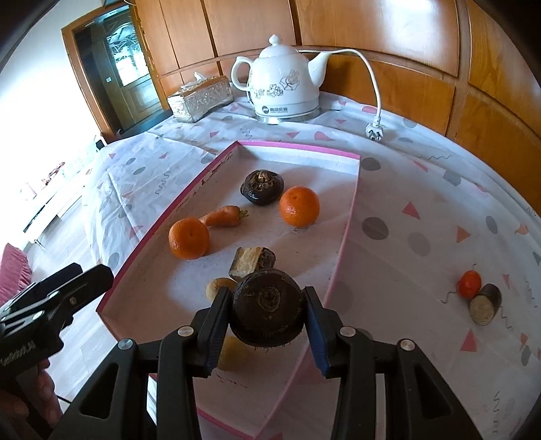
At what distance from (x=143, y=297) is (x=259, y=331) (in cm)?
15.6

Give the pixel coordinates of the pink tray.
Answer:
(348, 217)

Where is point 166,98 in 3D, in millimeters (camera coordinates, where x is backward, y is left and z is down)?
(-1095, 693, -959)

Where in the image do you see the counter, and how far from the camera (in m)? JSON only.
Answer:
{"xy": [423, 190], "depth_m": 0.219}

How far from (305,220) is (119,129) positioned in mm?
4463

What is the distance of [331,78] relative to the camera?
36.9 centimetres

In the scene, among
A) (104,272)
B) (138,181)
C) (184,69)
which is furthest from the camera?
(184,69)

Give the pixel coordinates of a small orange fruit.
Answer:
[470,283]

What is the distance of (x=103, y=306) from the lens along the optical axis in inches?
6.10

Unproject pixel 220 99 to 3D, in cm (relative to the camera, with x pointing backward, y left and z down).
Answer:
(-51.8, 13.5, -41.2)

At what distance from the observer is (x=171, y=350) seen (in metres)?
0.06

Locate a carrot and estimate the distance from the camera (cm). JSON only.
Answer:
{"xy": [223, 217], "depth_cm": 21.1}

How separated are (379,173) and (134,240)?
0.35 m

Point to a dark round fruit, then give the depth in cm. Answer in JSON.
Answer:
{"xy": [267, 310], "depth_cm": 9.9}

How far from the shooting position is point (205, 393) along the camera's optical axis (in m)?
0.12

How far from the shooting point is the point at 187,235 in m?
0.18

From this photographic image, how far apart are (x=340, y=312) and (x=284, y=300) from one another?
79mm

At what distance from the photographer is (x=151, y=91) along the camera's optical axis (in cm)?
286.5

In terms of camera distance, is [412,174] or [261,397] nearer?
[261,397]

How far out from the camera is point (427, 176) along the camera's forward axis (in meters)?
0.22

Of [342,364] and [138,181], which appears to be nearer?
[342,364]

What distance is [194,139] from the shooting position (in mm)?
411
